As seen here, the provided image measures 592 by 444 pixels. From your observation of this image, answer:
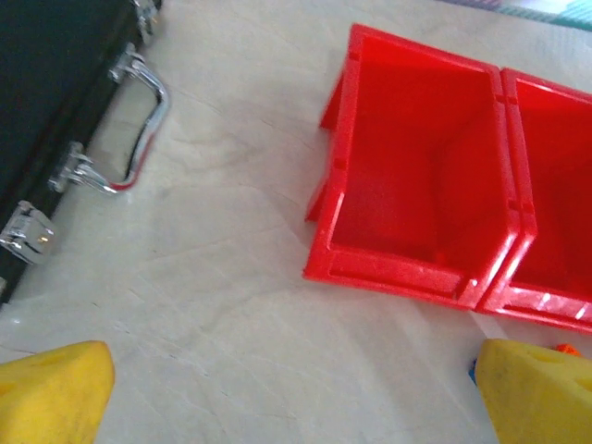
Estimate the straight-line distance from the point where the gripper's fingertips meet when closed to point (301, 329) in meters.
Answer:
0.159

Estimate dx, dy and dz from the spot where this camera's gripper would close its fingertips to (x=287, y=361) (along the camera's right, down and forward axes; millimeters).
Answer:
(-3, 55, 144)

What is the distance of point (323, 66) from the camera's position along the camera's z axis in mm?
349

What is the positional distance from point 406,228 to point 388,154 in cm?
6.9

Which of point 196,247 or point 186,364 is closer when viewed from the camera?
point 186,364

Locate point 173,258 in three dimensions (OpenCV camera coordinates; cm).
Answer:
(-8.0, 2.4, 24.9)

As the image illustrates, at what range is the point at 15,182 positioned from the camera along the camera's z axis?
188 mm

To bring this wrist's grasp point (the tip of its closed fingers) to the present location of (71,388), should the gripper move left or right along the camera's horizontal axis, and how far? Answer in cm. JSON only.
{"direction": "left", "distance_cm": 4.8}

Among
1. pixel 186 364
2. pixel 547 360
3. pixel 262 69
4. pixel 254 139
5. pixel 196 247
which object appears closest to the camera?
pixel 547 360

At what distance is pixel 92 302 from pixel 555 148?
1.207 feet

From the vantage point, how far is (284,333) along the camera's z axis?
0.244 metres

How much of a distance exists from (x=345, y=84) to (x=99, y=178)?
17.4cm

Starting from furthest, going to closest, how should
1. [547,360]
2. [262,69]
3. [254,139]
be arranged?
[262,69], [254,139], [547,360]

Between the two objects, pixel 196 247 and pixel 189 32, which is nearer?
pixel 196 247

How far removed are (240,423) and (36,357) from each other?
0.166 meters

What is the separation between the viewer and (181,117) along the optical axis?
295 millimetres

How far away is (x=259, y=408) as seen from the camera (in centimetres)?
22.3

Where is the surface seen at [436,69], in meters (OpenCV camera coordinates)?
(0.110, -0.116, 0.272)

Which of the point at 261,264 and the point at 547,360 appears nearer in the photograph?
the point at 547,360

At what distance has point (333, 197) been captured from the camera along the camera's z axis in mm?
204

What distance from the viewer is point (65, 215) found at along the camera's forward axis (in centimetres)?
24.5

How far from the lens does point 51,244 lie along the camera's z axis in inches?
8.69

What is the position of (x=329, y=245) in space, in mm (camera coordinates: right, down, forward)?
(23, 13, 218)

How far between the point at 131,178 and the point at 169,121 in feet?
0.204

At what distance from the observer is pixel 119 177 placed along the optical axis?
263mm

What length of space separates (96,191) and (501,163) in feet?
0.906

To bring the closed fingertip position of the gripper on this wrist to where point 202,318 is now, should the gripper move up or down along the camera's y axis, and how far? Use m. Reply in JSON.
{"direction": "down", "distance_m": 0.027}
